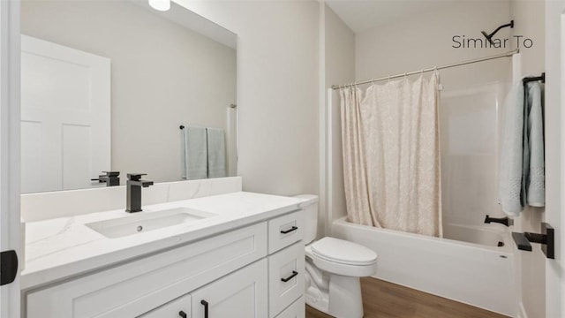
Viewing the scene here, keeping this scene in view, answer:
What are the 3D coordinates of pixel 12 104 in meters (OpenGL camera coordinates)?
(-0.42, 0.09, -0.41)

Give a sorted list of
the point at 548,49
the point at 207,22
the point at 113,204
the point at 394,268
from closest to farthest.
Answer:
the point at 548,49, the point at 113,204, the point at 207,22, the point at 394,268

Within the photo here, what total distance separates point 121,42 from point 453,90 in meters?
2.88

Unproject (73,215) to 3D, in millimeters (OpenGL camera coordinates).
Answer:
(-800, -218, -999)

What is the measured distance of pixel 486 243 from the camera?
95.7 inches

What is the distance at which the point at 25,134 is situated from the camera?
882 millimetres

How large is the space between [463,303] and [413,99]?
1.62 m

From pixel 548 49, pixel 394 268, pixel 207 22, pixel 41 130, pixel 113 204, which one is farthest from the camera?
pixel 394 268

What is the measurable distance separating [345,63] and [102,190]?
2.69m

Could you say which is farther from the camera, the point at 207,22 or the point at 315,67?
the point at 315,67

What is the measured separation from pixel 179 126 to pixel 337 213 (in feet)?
5.92

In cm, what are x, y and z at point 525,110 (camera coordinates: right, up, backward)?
(109, 22, -117)

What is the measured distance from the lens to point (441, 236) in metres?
2.19

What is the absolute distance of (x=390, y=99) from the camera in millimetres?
2383

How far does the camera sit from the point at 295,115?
2254 mm

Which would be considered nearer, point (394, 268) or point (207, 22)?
point (207, 22)

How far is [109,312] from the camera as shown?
24.5 inches

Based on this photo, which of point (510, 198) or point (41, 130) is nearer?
point (41, 130)

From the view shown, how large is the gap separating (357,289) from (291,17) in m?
2.14

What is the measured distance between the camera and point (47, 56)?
3.10 ft

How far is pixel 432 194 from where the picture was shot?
2.21 metres

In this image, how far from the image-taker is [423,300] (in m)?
1.95

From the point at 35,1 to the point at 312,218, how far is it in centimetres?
190
